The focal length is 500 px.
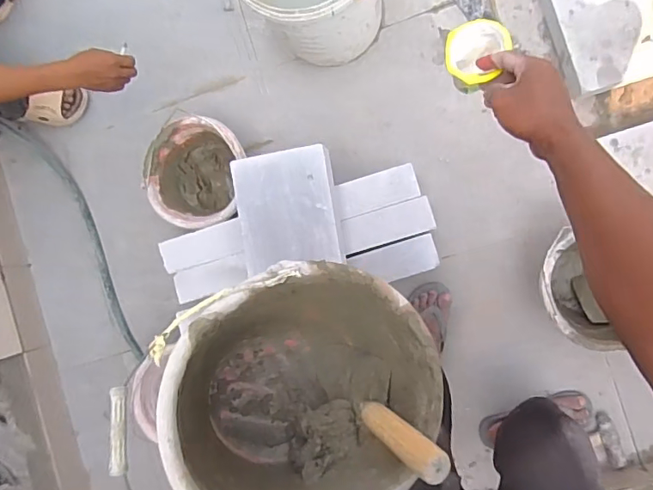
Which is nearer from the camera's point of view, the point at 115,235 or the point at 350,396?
the point at 350,396

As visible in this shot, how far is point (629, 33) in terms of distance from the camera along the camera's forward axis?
106.3 centimetres

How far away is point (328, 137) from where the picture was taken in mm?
1285

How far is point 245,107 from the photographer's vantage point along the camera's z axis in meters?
1.288

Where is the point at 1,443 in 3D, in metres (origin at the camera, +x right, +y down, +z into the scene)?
(-0.908, 0.551, 1.452)

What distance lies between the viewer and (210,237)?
108.3 cm

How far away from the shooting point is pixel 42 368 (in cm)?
133.8

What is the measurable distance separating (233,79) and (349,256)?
57.6 centimetres

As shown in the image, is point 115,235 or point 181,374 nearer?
point 181,374

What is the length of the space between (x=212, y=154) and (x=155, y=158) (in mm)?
143

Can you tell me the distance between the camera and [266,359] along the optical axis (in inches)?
27.33

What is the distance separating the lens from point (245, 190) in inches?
40.14

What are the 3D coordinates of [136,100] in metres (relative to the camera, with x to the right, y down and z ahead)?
(-0.497, -0.380, 1.313)

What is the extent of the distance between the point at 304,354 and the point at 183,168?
0.710 meters

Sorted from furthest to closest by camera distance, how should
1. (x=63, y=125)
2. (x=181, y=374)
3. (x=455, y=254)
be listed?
1. (x=63, y=125)
2. (x=455, y=254)
3. (x=181, y=374)

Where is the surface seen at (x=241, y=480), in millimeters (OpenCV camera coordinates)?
(-94, 261, 570)

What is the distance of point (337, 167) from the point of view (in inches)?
50.42

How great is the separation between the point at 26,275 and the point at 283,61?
88.8 centimetres

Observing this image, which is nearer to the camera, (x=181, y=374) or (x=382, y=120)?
(x=181, y=374)

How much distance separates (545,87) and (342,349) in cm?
40.3

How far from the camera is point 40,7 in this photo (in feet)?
4.472

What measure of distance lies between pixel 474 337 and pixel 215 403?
74.5 centimetres

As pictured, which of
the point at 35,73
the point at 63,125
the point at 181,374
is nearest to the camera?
the point at 181,374
